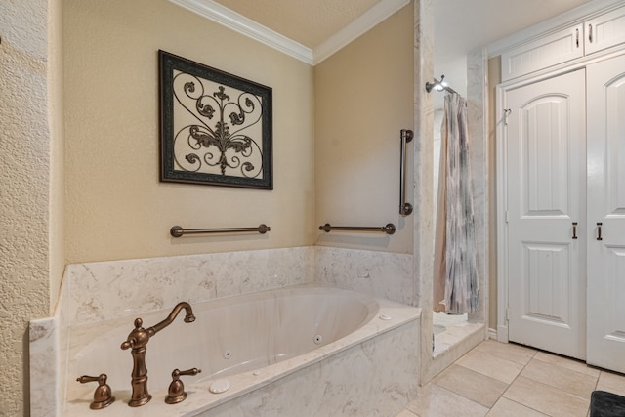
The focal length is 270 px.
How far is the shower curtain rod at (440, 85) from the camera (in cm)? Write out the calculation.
Edge pixels: (425, 91), (457, 92)
Actual size ≈ 18.7 cm
Apparent size = √((457 − 425)² + (92 − 91)²) = 32 px
Depth = focal length × actual size / apparent size = 270 × 18.7 / 32 = 157.8 cm
